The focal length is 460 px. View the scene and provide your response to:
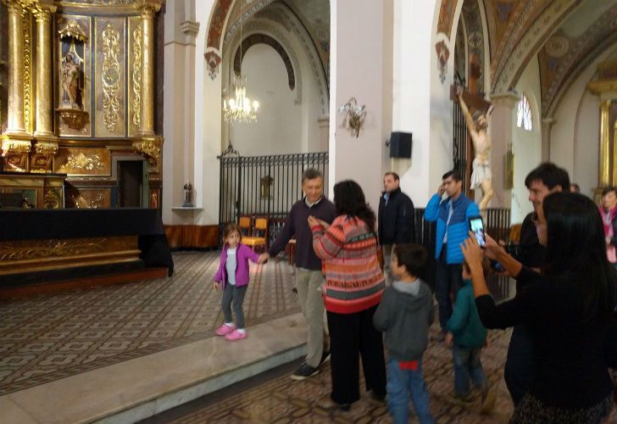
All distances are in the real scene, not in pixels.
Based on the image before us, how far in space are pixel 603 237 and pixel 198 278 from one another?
6354mm

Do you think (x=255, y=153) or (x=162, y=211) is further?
(x=255, y=153)

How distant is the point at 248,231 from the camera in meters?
10.8

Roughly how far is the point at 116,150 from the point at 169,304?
689 centimetres

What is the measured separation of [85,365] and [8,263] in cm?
308

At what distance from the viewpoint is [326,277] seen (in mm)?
2811

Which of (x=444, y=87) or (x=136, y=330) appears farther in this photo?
(x=444, y=87)

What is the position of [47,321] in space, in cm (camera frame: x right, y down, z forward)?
(-261, 110, 461)

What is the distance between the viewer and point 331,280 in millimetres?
2764

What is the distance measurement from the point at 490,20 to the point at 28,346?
1045cm

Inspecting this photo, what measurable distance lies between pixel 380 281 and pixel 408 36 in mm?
5134

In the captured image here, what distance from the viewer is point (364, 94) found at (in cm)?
672

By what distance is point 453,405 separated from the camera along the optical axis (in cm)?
297

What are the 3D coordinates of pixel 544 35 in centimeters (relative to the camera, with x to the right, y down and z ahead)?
(565, -423, 1105)

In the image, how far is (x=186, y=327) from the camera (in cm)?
446

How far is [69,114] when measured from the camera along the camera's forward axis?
1077 centimetres

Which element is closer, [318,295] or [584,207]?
[584,207]

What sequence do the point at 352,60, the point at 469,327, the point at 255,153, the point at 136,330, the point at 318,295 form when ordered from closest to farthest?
1. the point at 469,327
2. the point at 318,295
3. the point at 136,330
4. the point at 352,60
5. the point at 255,153

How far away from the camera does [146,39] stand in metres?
10.9

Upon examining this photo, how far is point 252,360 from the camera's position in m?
3.60

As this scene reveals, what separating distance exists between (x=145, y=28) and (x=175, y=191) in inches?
154

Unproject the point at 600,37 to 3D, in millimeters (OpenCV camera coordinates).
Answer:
(8901, -5310, 14062)

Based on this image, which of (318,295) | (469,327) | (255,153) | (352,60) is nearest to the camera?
(469,327)
